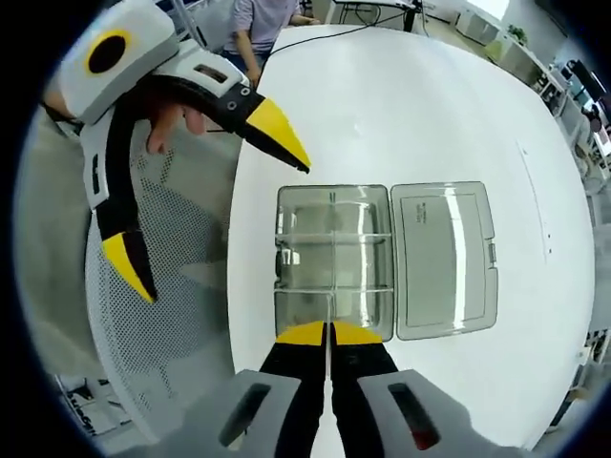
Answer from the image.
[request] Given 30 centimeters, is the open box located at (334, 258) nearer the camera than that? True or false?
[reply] true
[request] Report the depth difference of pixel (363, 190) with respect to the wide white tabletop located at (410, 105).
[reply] Roughly -7.1 centimeters.
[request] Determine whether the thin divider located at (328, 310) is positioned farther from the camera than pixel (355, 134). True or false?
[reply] false
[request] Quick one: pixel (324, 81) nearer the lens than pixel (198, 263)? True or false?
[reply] false
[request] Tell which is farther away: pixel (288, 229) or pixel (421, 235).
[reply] Pixel (288, 229) is further away.
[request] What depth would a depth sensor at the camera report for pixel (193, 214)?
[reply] It's about 23.6 centimeters away.
